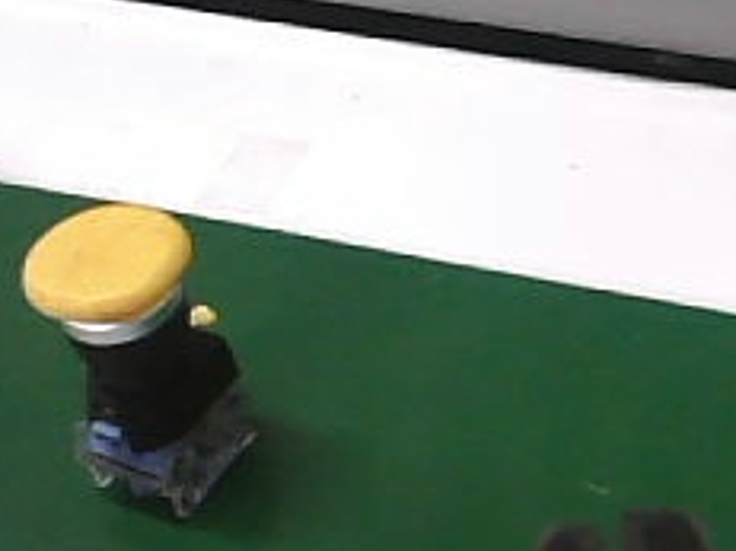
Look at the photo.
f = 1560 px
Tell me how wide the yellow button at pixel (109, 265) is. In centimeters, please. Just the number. 3.7
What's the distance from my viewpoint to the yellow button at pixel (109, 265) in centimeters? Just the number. 36.6
